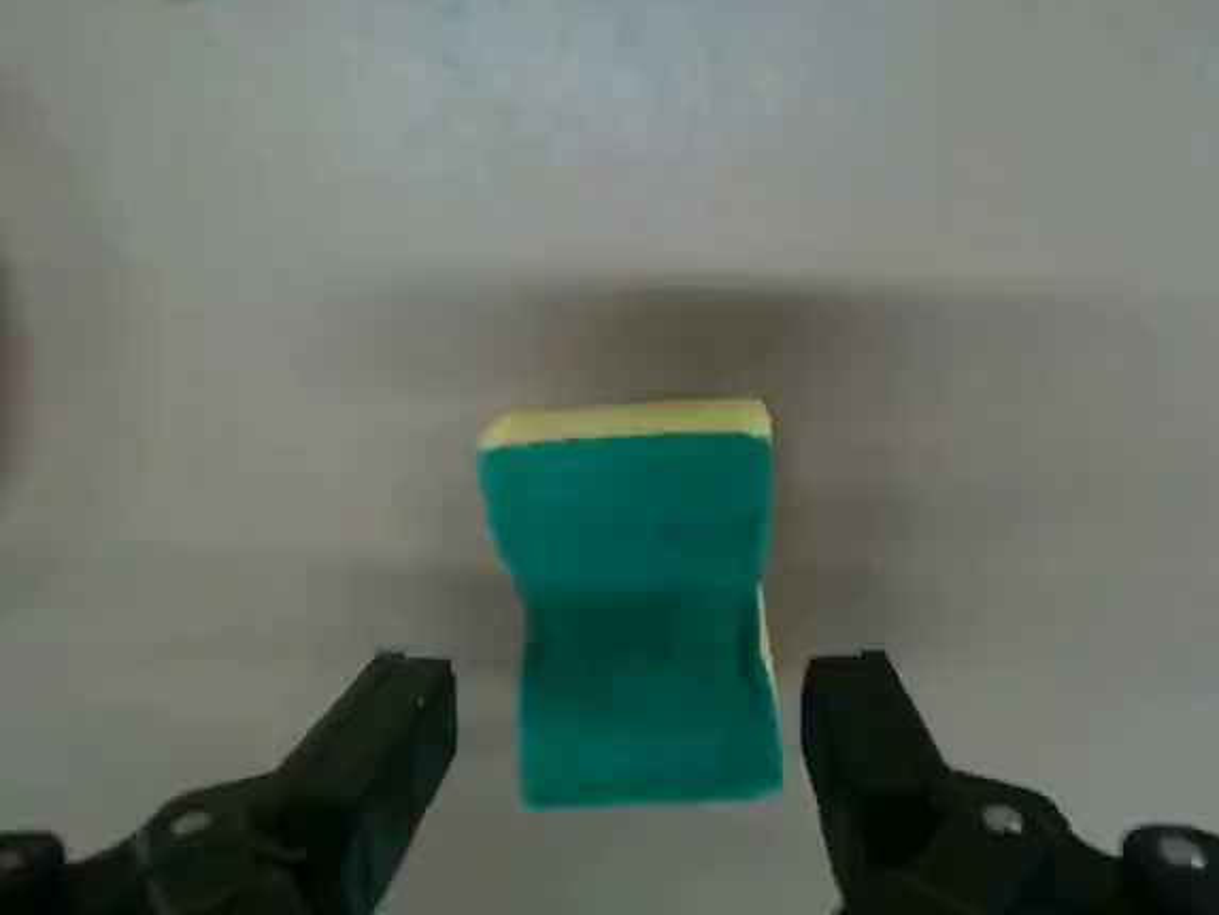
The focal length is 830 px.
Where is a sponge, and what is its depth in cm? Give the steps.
Pixel: (626, 511)
Opposite edges: (623, 406), (640, 804)
Apparent size = sqrt((640 - 623)^2 + (804 - 406)^2) = 398 px
Physical size: about 10.1 cm
Depth = focal length * physical size / apparent size = 830 * 10.1 / 398 = 21.1 cm
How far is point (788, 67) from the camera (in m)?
0.193
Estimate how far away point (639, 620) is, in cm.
20.0
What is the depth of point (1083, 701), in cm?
23.5
